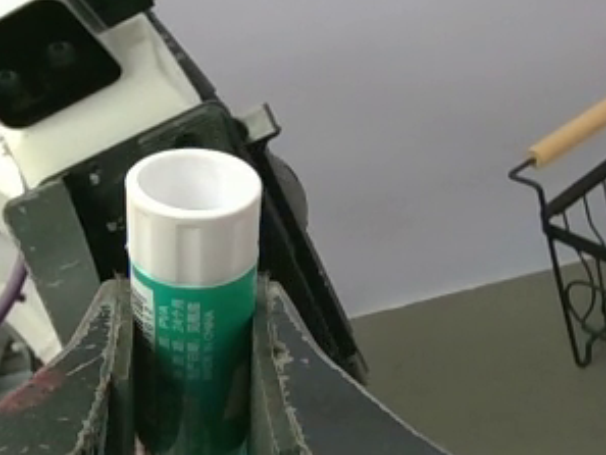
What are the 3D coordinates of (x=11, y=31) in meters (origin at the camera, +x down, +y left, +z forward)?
(-0.052, 0.077, 0.202)

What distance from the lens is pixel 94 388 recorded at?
0.301ft

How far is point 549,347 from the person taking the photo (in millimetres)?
743

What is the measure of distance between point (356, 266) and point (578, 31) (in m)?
0.326

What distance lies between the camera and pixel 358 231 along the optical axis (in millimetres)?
861

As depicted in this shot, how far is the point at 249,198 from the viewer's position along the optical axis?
0.359ft

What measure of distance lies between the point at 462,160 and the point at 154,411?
0.748m

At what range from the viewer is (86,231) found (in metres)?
0.210

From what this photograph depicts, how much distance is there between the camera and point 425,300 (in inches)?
33.32

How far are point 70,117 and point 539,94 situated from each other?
0.629 metres

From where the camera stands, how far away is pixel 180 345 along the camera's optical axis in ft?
0.379

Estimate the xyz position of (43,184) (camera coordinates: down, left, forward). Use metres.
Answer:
(-0.012, 0.071, 0.214)

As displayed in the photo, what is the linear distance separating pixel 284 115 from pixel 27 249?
0.588 m

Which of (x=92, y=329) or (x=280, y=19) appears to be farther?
(x=280, y=19)

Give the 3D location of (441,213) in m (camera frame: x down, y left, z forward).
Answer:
(-0.016, -0.142, 0.851)

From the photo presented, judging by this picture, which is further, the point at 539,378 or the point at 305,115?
the point at 305,115

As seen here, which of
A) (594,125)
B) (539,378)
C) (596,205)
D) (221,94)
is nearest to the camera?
(594,125)

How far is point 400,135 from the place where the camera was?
0.799m

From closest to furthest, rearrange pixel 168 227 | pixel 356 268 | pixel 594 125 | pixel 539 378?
pixel 168 227 → pixel 594 125 → pixel 539 378 → pixel 356 268

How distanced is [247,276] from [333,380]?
0.075ft

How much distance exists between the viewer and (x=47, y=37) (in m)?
0.208

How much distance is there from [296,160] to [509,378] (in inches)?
11.28

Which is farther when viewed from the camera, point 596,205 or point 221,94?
point 596,205
